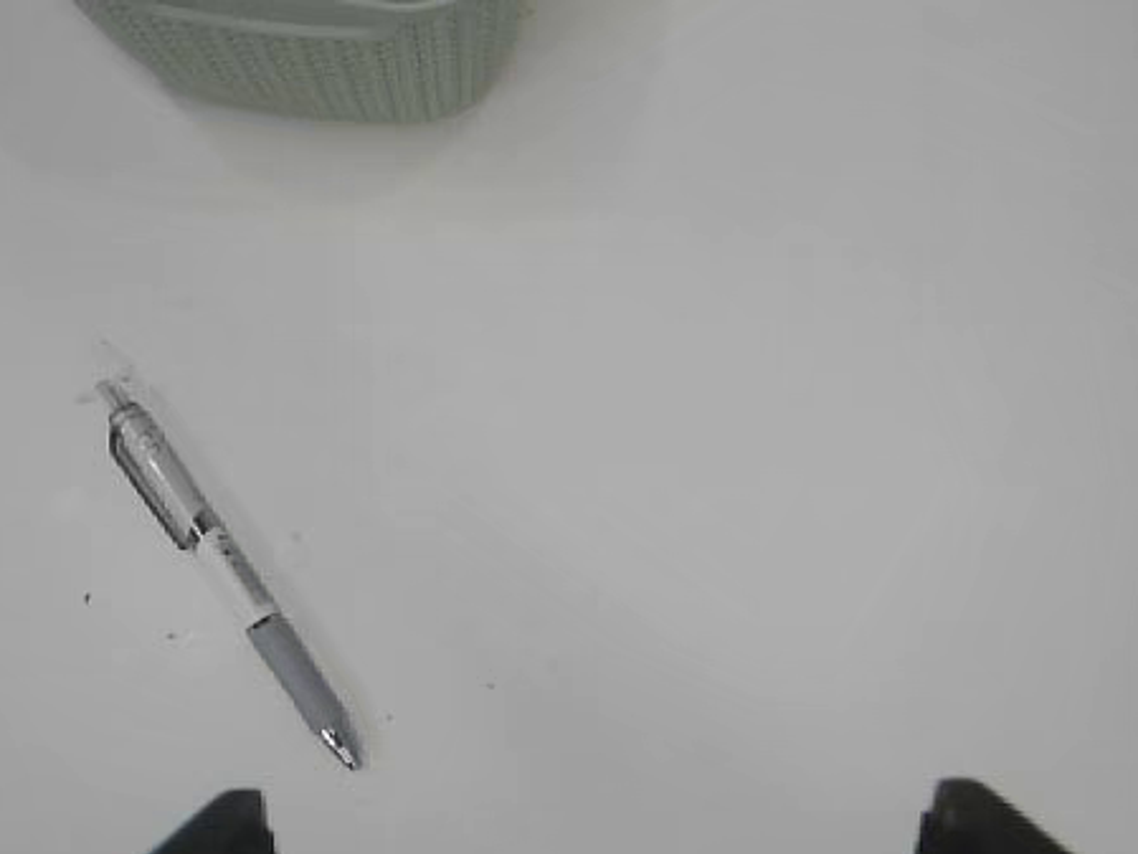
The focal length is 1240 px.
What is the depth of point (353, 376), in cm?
41.5
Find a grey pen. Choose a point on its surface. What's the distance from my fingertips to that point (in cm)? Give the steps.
Where the fingertips would meet: at (590, 821), depth ~ 12.1 cm
Grey pen: at (138, 444), depth ~ 40.0 cm
Ahead = object depth - fingertip depth = 40.0 - 12.1 = 27.9 cm
Right of the fingertips ~ -14.8 cm
Down from the fingertips ~ -6.2 cm
Straight-line distance = sqrt(ahead**2 + right**2 + down**2) = sqrt(27.9**2 + (-14.8)**2 + (-6.2)**2) = 32.2 cm
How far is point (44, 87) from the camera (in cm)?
42.4
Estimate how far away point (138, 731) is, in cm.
39.6
